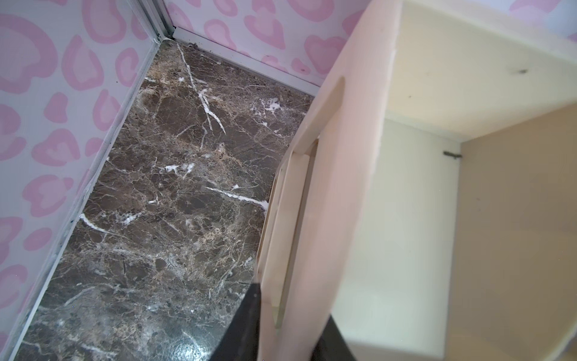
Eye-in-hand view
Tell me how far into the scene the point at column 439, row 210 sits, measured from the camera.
16.7 cm

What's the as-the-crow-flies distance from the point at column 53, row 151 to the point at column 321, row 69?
42.1 cm

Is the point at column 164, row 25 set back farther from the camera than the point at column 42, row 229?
Yes

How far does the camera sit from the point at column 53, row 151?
28.3 cm

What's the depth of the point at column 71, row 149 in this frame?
30.4 cm

